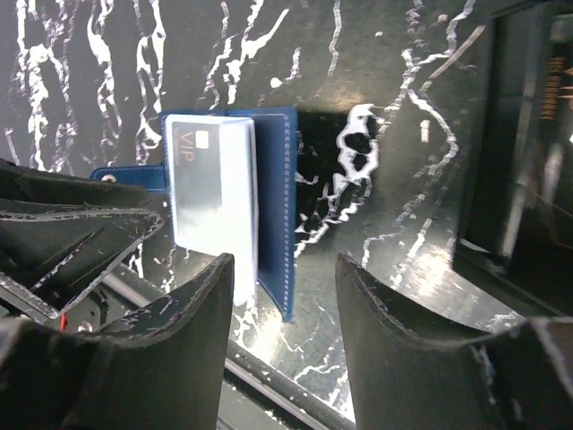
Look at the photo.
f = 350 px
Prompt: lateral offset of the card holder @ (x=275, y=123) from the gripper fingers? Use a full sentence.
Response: The left/right gap between the gripper fingers and the card holder @ (x=275, y=123) measures 0.006 metres left.

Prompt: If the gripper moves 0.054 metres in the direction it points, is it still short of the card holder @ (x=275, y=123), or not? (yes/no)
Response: yes

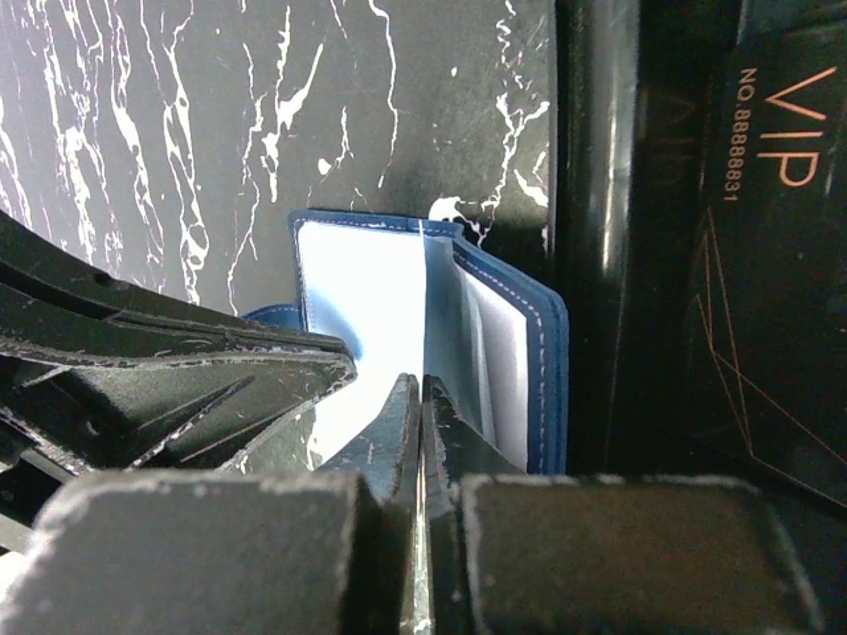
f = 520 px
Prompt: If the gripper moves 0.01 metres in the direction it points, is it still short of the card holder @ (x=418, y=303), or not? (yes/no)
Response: yes

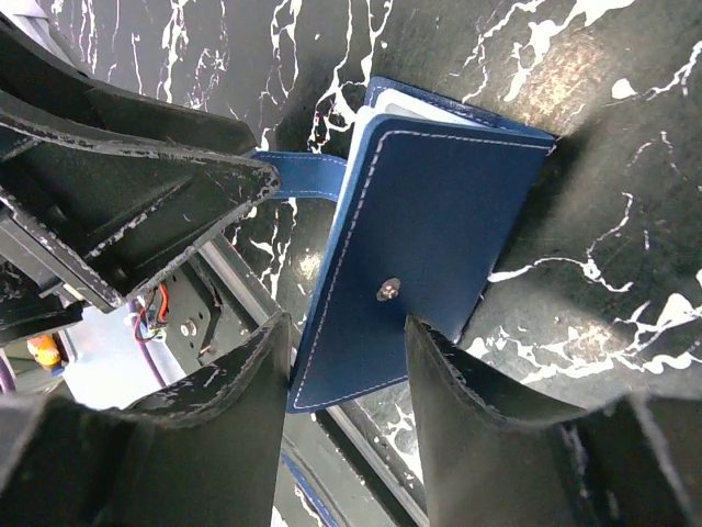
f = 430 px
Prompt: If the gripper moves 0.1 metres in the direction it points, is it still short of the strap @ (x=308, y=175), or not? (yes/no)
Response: no

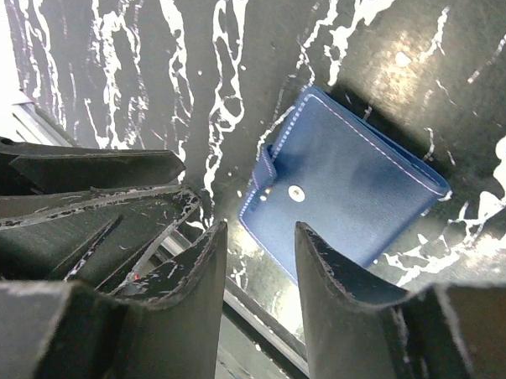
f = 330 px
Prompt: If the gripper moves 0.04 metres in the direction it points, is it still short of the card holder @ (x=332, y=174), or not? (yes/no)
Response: no

